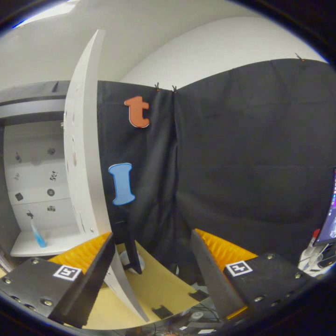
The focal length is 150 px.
ok so the spot at pixel (150,83) and the blue bottle seen at (38,236), which one is further away from the camera in this shot
[a] the spot at pixel (150,83)
[b] the blue bottle seen at (38,236)

[a]

Distance of the spot at pixel (162,274) from camera < 100 centimeters?
[a] No
[b] Yes

[b]

Does the gap between the lens and the spot at pixel (160,99) exceed 200 centimeters?
[a] Yes
[b] No

[b]

Estimate depth: the spot at pixel (151,209).
[a] 116.0 centimeters
[b] 1047.6 centimeters
[c] 241.5 centimeters
[d] 503.0 centimeters

[a]

